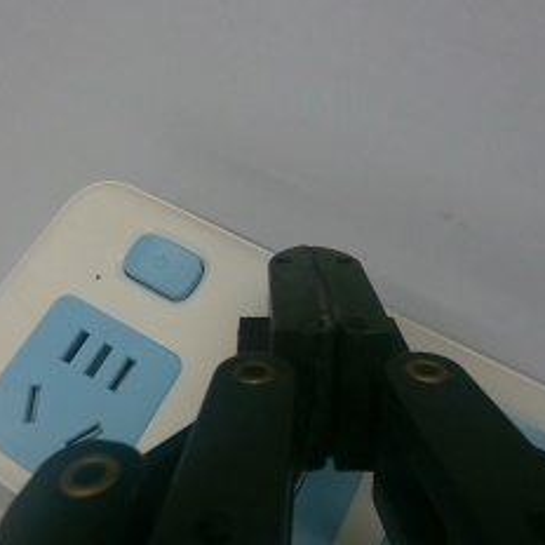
(1) If I'm looking through this camera, how far away is the small pale blue rounded button?
Solution: 12 cm
(2) What's the length of the vector from the power strip at (83, 358) to the small pale blue rounded button at (163, 266)?
Solution: 3 cm
